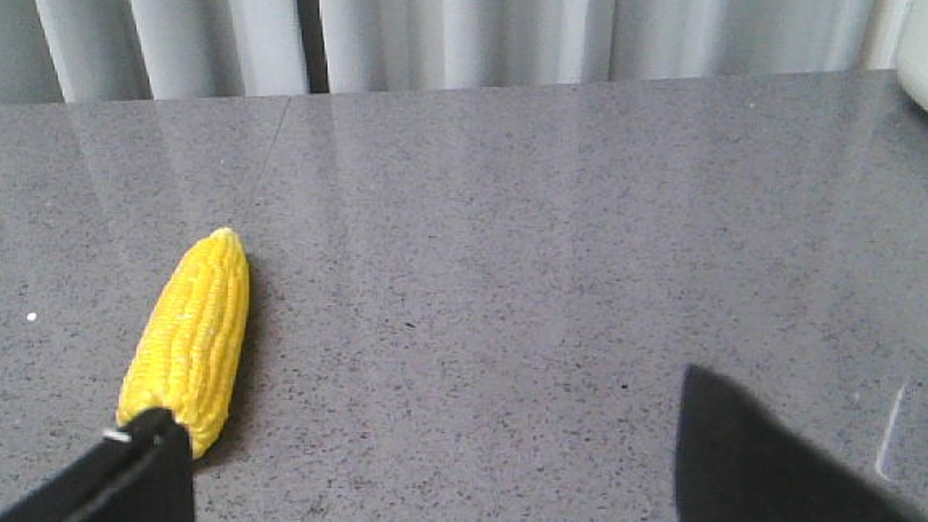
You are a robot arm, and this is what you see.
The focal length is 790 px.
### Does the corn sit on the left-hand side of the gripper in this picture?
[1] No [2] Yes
2

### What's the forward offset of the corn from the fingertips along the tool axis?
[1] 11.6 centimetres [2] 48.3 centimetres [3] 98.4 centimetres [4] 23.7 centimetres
4

